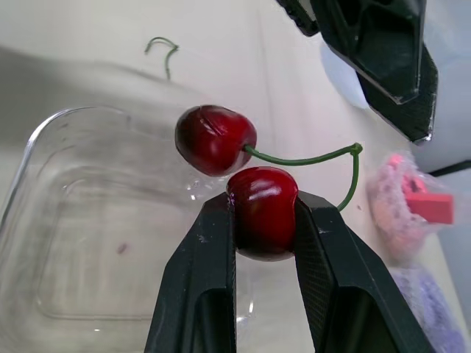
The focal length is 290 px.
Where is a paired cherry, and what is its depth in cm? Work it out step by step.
Position in the image: (215, 139)
Edges: (201, 171), (226, 109)
Size in the image = sqrt((226 - 201)^2 + (171 - 109)^2) = 67 px
Actual size ≈ 2.6 cm
Depth = focal length * actual size / size in the image = 290 * 2.6 / 67 = 11.3 cm
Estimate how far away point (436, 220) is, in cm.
37.7
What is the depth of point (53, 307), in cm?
19.5
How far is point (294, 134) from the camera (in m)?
0.406
